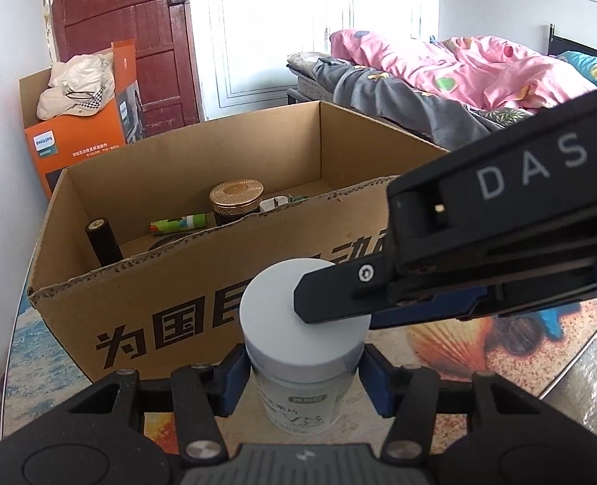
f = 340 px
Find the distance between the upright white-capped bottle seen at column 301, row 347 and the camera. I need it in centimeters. 11.0 centimeters
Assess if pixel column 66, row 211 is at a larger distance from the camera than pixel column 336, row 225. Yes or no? Yes
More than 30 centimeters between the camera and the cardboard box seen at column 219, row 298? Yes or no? No
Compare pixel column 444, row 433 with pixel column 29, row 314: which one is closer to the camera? Pixel column 444, row 433
